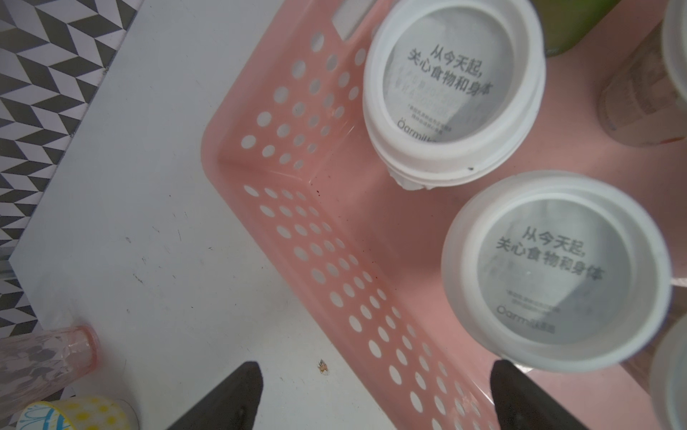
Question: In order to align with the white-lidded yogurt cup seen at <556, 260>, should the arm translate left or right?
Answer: right

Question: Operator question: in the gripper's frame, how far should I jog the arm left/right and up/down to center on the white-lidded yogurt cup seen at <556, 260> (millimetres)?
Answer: right 73, up 38

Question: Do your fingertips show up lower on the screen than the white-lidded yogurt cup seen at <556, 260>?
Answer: yes

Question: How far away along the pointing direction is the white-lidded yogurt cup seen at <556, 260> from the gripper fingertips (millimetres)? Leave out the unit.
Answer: 12

